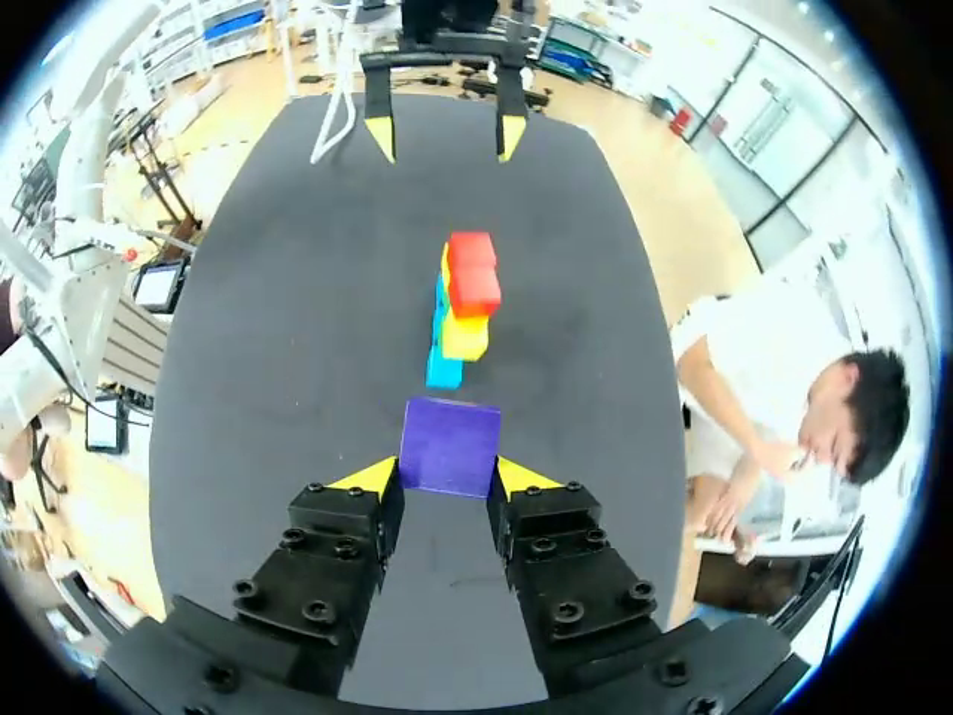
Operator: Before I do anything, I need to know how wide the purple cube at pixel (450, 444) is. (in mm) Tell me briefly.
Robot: Approximately 28 millimetres.
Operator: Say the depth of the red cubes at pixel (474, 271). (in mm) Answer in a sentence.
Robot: It's roughly 222 millimetres from the lens.
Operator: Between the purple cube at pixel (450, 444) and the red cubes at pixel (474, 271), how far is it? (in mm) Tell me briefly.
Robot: 158 millimetres
